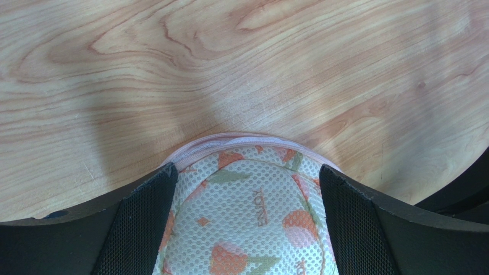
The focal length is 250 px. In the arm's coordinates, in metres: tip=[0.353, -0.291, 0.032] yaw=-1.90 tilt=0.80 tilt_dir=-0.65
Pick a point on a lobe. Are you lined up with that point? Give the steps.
Lobe: pixel (247, 212)
Spot straight below the gripper: (243, 169)
Offset right in the picture: about 0.000 m
Offset up in the picture: about -0.025 m
Picture right, in the arm's axes = (cos(yaw), sin(yaw)) = (cos(-1.90), sin(-1.90)) = (-0.323, -0.946)
Picture up, in the arm's axes = (-sin(yaw), cos(yaw)) = (0.946, -0.323)
Move = offset right * picture right + offset up * picture up = 0.000 * (-0.323, -0.946) + (-0.025) * (0.946, -0.323) = (-0.024, 0.008) m
New position = tip + move = (0.353, -0.291) + (-0.024, 0.008) = (0.329, -0.283) m
Distance to move = sqrt((-0.024)^2 + 0.008^2) = 0.025 m
Lined up (within 0.02 m)? 0.025 >= 0.02, so no
